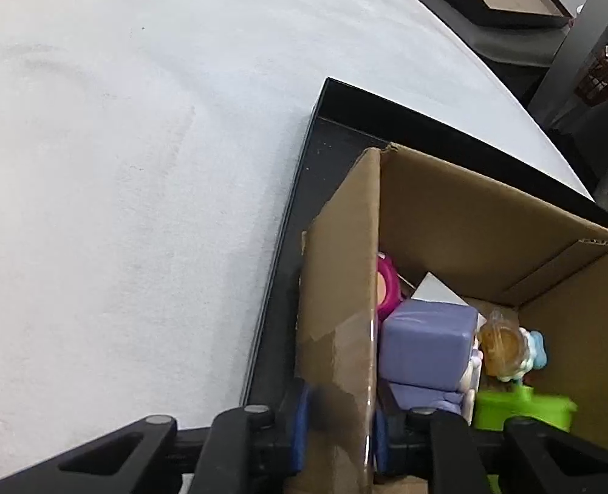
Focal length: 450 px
Question: the camera and pixel x=191, y=214 more than 0.1m apart? Answer yes or no.
Answer: yes

Question: How far from the camera would you say pixel x=287, y=53 is? Report lengths in m. Just the number.
Answer: 0.322

Question: Along the viewing direction, how far away is pixel x=67, y=402? Report lengths in m. Just the number.
Answer: 0.164

Question: Is the gap between the camera and pixel x=451, y=435 smaller than 0.2m? Answer yes or no.
Answer: yes

Question: From pixel x=285, y=128, how far is pixel x=33, y=184? Report lengths in m. Just the number.
Answer: 0.155

Question: Depth to pixel x=285, y=128, please. Report lengths in m. Just the number.
Answer: 0.280

Question: How much distance separates the camera from pixel x=33, y=184? Report lengths in m. Just the number.
Answer: 0.206

Question: Work out how far pixel x=143, y=28 is from the camera's viewpoint. Report lengths in m. Just the number.
Answer: 0.289

